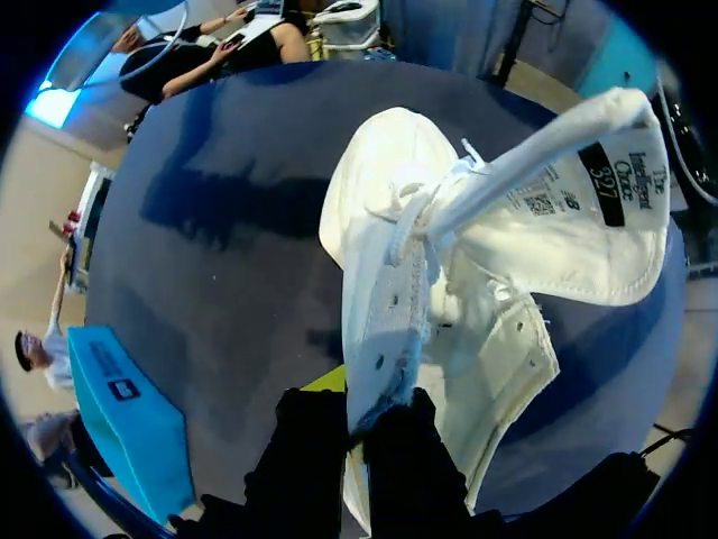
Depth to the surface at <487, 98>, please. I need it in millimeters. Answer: It's roughly 232 millimeters from the lens.
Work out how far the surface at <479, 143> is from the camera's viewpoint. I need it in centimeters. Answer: Looks like 23 centimeters.
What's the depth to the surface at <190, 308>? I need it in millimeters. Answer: Maybe 274 millimeters.
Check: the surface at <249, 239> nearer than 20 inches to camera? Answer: Yes.
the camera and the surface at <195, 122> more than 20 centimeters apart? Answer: Yes.
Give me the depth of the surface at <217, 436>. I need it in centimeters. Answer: Its depth is about 25 centimeters.
